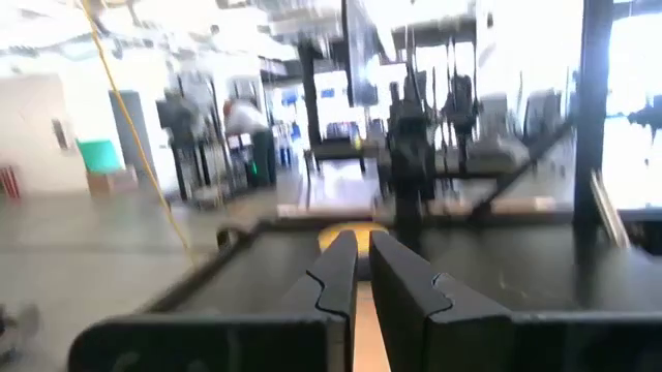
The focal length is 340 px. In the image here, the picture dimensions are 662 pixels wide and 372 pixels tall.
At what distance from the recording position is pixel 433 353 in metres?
0.056

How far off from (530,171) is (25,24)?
680.0cm

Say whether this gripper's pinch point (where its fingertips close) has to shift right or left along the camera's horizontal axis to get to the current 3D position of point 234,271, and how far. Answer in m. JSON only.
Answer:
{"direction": "left", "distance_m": 0.200}

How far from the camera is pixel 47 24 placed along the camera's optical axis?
4.872 metres

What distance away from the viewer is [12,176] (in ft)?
17.483

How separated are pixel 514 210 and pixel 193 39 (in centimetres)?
531.0

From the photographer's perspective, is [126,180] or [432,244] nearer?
[432,244]

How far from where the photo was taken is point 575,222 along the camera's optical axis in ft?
2.302

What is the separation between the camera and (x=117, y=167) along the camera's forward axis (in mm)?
5689

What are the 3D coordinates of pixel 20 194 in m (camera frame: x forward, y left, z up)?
(5.425, 5.132, -0.095)

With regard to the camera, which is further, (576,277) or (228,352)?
(576,277)

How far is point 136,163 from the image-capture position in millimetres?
5725

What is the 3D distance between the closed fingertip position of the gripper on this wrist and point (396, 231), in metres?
0.666

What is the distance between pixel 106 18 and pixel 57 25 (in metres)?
0.998

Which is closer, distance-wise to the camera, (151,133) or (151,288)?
(151,288)

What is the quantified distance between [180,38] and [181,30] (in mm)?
115

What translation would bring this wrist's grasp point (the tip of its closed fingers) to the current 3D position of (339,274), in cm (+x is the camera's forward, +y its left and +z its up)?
(-3.6, 0.9, 0.0)

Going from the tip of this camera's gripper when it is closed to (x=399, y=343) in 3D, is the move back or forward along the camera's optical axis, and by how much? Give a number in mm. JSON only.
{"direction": "back", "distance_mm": 34}

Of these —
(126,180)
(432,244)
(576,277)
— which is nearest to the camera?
(576,277)

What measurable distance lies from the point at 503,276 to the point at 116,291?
9.110ft

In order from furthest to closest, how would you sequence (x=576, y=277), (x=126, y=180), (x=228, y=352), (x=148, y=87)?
(x=126, y=180), (x=148, y=87), (x=576, y=277), (x=228, y=352)

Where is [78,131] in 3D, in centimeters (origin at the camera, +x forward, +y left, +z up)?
(543.9, 419.6, 94.1)

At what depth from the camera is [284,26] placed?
502.2 centimetres

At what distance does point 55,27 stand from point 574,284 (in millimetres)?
6787

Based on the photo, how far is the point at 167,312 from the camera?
0.508 m

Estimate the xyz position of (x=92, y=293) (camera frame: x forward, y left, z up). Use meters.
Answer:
(2.458, 1.789, -0.780)

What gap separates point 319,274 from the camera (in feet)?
0.242
